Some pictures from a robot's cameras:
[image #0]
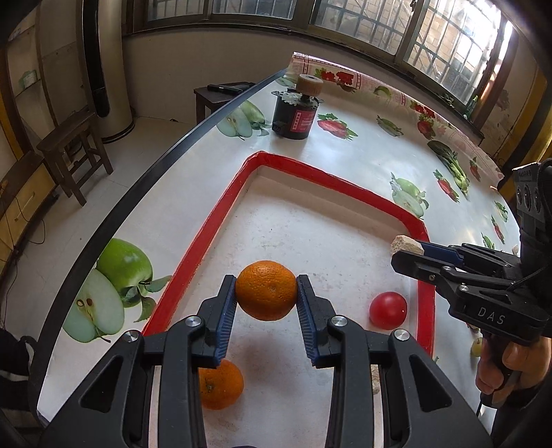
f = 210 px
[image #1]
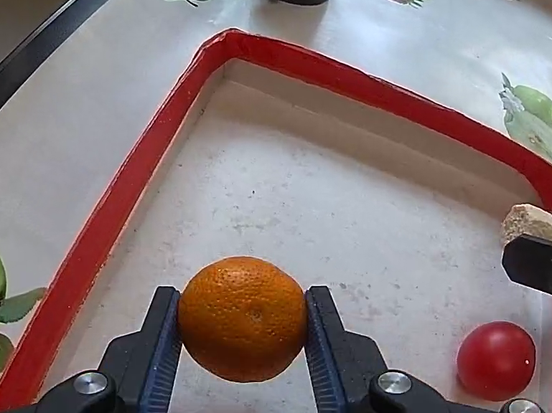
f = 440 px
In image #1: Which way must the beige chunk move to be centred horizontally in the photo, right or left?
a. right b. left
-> b
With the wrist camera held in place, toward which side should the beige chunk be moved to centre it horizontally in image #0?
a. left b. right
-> a
